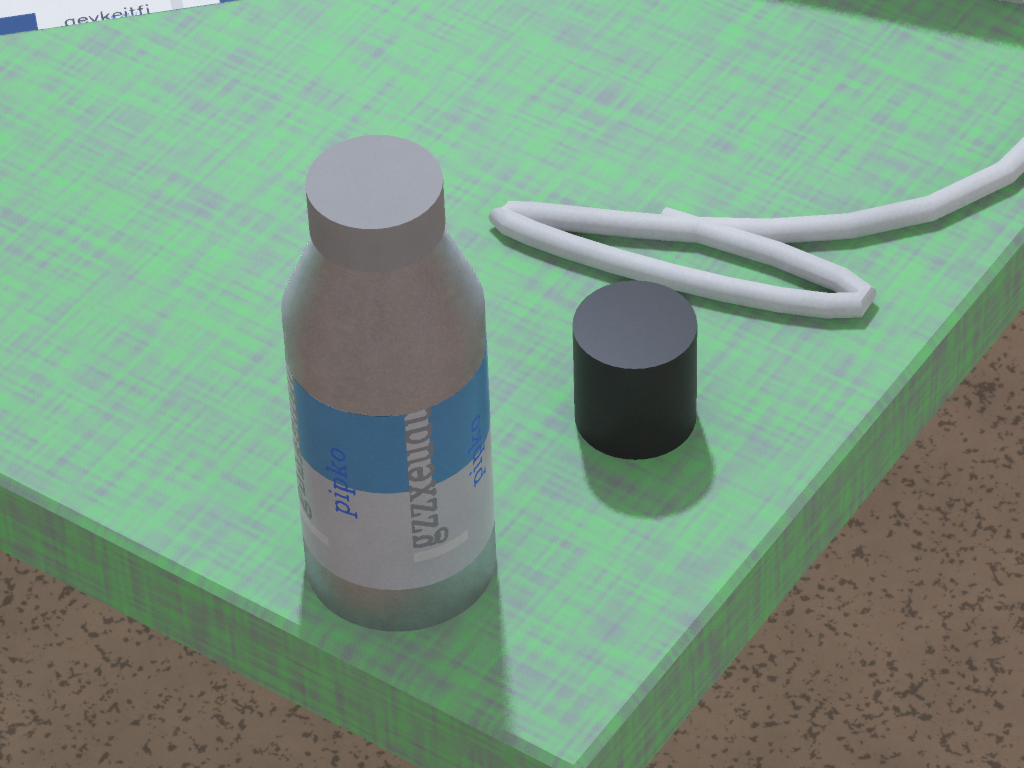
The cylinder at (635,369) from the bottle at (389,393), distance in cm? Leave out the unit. 9
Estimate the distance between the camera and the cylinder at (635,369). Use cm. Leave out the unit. 97
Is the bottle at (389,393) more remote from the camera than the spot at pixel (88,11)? no
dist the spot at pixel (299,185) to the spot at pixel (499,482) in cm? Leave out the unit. 12
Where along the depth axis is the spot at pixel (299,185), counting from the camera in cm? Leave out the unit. 106
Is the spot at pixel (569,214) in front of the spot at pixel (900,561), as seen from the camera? yes
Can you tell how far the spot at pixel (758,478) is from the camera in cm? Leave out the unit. 98
